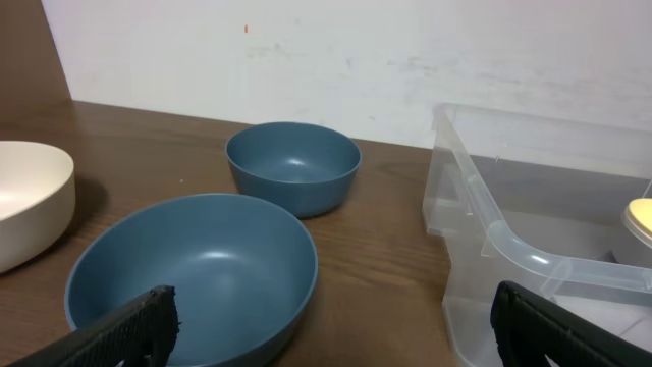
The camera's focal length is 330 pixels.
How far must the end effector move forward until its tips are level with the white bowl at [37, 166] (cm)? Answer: 24.8 cm.
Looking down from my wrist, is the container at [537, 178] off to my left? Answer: No.
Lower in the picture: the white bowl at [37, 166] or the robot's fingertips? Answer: The robot's fingertips.
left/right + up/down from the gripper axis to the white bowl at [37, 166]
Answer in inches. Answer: Left: 12.1 in / down: 2.5 in.
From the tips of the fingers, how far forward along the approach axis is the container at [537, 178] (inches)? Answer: 12.2 in.
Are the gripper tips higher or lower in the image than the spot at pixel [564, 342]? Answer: Higher.
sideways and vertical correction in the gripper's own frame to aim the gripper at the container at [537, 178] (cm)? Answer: Right: 26.7 cm / down: 10.6 cm.
